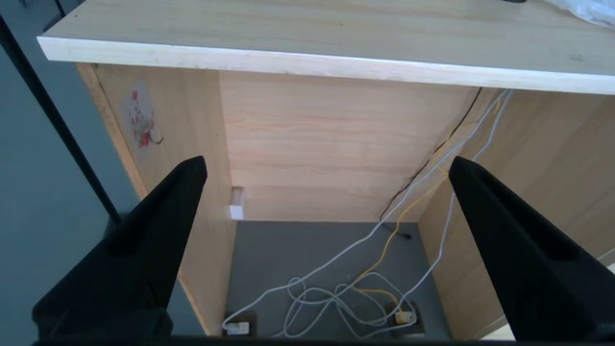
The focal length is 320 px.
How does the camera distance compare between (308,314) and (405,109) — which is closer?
(405,109)

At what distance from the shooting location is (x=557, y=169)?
29.27 inches

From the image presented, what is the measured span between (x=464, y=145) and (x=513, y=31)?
0.78 metres

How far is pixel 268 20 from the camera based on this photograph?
293mm

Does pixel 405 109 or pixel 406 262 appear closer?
pixel 405 109

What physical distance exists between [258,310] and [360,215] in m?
0.54

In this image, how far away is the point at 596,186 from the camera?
2.166 feet

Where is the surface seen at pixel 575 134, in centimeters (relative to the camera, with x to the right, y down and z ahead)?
(57.9, -10.4, 70.5)

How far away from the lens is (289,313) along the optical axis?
3.708 feet

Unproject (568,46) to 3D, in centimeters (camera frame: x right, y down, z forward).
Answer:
(25.9, -13.5, 32.3)

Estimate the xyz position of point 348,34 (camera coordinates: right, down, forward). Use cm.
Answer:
(3.5, -13.0, 28.6)

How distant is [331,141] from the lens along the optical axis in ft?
3.40

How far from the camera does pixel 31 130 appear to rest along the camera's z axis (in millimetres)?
1399

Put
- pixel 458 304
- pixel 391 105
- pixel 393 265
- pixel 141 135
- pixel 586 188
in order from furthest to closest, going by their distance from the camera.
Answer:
pixel 393 265 → pixel 458 304 → pixel 391 105 → pixel 586 188 → pixel 141 135

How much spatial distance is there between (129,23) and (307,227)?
1142 millimetres

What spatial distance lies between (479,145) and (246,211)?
2.803ft

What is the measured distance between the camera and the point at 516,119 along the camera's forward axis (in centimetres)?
86.2

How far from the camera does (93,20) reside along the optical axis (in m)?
0.26

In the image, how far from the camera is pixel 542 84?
265 mm

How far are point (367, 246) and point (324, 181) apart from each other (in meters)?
0.35

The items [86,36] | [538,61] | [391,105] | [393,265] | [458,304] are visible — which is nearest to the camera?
[86,36]

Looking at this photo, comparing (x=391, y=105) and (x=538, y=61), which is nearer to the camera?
(x=538, y=61)

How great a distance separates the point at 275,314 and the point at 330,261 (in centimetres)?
28.2
